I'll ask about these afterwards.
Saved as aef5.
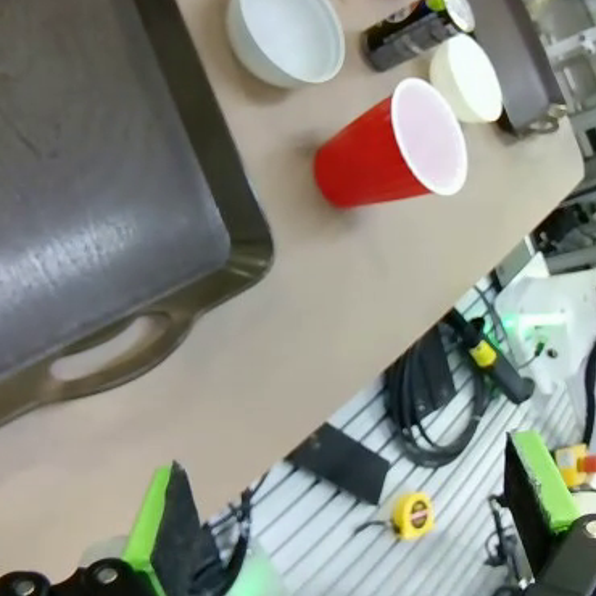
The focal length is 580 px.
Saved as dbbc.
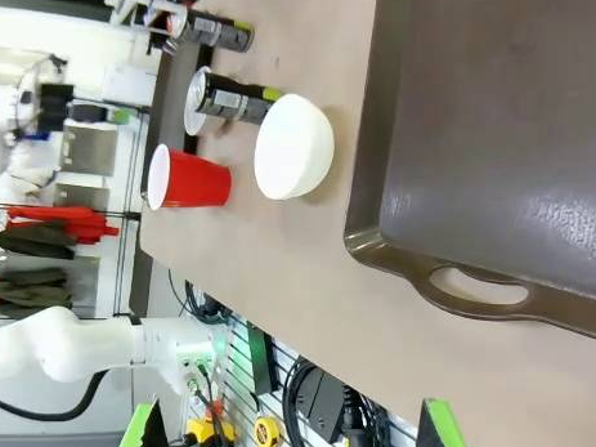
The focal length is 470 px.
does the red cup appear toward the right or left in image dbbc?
left
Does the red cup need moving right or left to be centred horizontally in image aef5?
left
